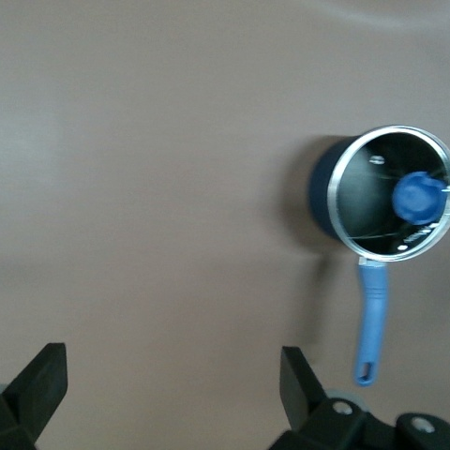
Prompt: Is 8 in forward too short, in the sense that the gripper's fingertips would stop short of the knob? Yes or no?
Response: yes

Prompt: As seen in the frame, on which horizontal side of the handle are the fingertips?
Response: left

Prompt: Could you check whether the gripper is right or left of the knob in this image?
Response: left

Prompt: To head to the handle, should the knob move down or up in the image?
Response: down

